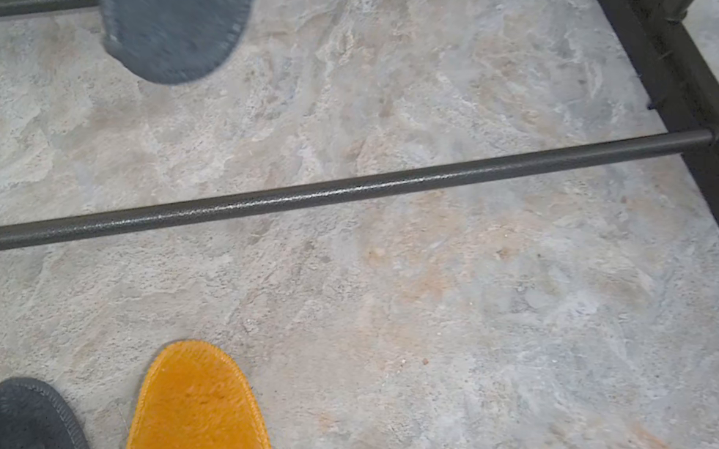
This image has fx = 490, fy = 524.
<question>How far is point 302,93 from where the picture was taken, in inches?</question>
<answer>14.5</answer>
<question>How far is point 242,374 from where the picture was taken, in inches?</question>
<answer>9.9</answer>
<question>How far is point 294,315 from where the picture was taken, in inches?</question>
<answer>11.1</answer>
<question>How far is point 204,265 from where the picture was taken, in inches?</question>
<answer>11.3</answer>
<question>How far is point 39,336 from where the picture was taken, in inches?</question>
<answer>9.5</answer>
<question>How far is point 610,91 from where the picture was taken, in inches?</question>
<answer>16.6</answer>
